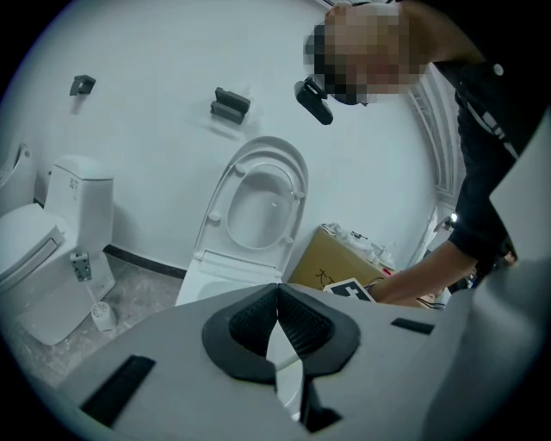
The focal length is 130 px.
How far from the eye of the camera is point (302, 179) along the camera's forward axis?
49.3 cm

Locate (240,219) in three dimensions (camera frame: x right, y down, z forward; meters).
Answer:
(-0.143, 0.004, 0.508)

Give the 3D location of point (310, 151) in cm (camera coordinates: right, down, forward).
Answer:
(20.1, -39.6, 70.2)

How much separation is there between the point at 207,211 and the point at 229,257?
0.195 m

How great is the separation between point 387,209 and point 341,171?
0.764 meters

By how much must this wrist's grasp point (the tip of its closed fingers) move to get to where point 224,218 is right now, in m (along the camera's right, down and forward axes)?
(-0.189, -0.053, 0.325)

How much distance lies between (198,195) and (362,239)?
1.295 metres

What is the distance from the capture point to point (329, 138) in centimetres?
69.9

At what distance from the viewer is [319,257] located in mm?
812

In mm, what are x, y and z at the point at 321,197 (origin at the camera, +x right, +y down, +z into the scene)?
(302, -138, 831)

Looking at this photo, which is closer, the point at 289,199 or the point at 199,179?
the point at 289,199

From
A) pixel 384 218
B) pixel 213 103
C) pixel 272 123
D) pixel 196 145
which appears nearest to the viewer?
pixel 213 103

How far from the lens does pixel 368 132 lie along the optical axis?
0.750 meters

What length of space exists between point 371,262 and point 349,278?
16.6cm

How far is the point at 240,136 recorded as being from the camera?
0.580 metres

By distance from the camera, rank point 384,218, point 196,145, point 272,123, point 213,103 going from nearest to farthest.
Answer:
1. point 213,103
2. point 196,145
3. point 272,123
4. point 384,218

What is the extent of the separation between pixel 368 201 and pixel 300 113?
2.825 feet

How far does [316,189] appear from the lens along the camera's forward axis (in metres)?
0.801

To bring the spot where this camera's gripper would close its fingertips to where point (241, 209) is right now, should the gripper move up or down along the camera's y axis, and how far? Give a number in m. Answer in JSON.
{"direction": "up", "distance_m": 0.088}

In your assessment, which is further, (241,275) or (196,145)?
(196,145)

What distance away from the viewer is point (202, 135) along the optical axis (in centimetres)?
52.7

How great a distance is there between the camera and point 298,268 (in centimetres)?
96.7

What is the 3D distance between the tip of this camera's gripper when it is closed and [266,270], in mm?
441

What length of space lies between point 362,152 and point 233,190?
3.090 feet

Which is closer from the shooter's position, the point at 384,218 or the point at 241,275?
the point at 241,275

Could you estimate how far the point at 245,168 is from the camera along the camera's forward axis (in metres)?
0.420

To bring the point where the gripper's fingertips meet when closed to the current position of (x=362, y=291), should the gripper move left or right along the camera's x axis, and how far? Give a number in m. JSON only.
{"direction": "right", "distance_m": 0.135}
